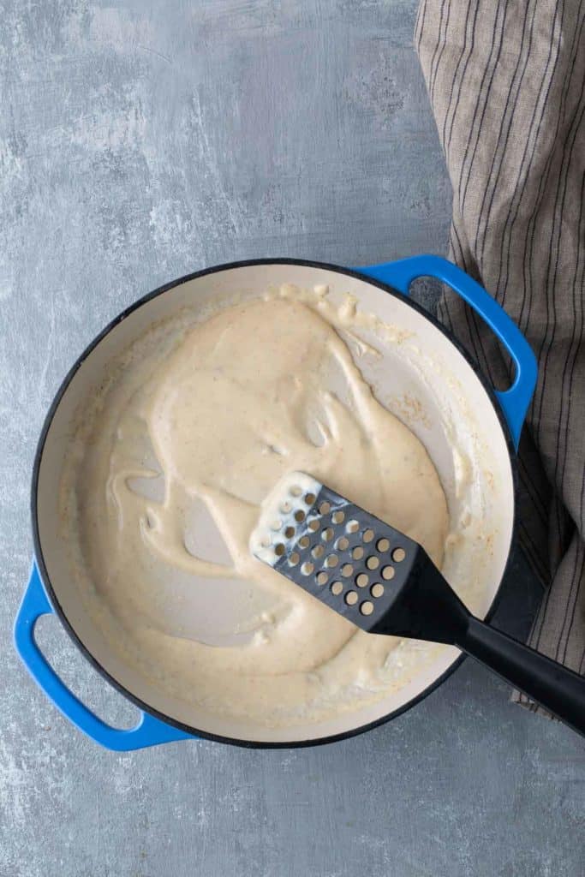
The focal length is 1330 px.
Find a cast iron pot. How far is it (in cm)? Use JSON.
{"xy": [390, 382], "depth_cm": 85.6}
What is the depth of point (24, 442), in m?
0.863
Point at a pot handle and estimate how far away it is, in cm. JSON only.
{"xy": [488, 315], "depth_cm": 77.9}
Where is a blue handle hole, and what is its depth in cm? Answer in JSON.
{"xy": [82, 677], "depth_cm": 85.8}
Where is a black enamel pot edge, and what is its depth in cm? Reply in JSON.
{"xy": [48, 580], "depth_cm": 77.9}
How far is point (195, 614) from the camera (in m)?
0.837
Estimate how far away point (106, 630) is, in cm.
84.0
